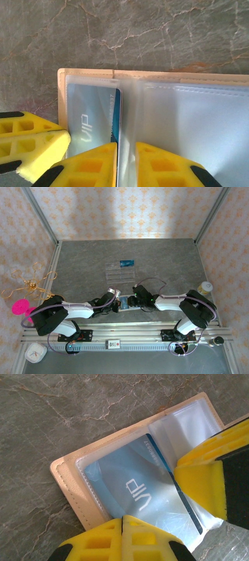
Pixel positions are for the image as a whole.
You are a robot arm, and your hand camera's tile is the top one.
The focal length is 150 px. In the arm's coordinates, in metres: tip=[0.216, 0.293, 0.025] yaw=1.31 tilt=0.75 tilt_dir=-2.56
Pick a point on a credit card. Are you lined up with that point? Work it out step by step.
Credit card: pixel (91, 117)
Going straight down, the gripper lands at: (132, 146)
Offset right in the picture: about -0.033 m
Offset up in the picture: about 0.017 m
Picture right, in the arm's axes = (cos(yaw), sin(yaw)) = (cos(1.31), sin(1.31)) = (0.258, 0.966)
Picture up, in the arm's axes = (-sin(yaw), cos(yaw)) = (-0.966, 0.258)
Move = offset right * picture right + offset up * picture up = -0.033 * (0.258, 0.966) + 0.017 * (-0.966, 0.258) = (-0.025, -0.027) m
Goal = tip + move = (0.216, 0.293) + (-0.025, -0.027) = (0.191, 0.266) m
Length of the move = sqrt((-0.025)^2 + (-0.027)^2) = 0.037 m
Lined up (within 0.02 m)? 0.037 >= 0.02, so no
